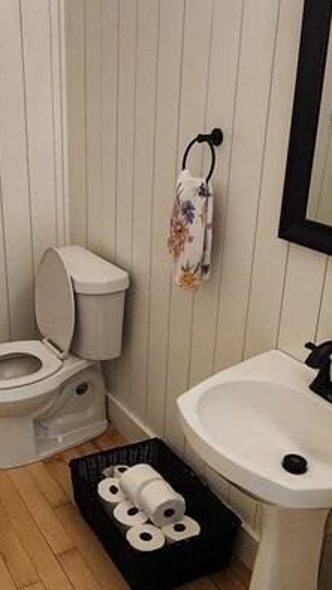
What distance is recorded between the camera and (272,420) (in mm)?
1685

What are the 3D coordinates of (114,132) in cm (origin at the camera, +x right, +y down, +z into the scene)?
(-20, -61, 234)

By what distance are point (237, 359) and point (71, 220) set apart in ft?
3.95

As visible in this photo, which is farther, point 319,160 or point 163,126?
point 163,126

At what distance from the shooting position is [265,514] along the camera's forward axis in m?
1.57

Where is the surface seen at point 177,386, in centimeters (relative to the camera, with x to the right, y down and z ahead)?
(3, 33, 227)

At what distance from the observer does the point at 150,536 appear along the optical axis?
1.97 meters

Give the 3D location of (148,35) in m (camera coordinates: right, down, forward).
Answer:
(-0.06, -0.84, 2.04)

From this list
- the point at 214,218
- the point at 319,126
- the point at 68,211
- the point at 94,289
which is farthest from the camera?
the point at 68,211

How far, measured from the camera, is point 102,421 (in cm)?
271

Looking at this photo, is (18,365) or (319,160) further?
(18,365)

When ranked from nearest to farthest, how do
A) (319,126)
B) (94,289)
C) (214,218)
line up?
1. (319,126)
2. (214,218)
3. (94,289)

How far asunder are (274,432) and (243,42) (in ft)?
3.37

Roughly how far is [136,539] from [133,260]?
991 millimetres

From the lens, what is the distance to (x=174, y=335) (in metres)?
2.22

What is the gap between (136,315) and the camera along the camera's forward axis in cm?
242

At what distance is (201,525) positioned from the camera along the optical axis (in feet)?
6.75

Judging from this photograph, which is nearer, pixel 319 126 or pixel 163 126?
pixel 319 126

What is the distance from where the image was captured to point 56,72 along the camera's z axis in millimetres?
2569

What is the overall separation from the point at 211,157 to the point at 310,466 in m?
0.93

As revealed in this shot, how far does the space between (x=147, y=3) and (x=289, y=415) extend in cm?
134

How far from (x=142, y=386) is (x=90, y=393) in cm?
27

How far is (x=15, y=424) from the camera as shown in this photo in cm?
242
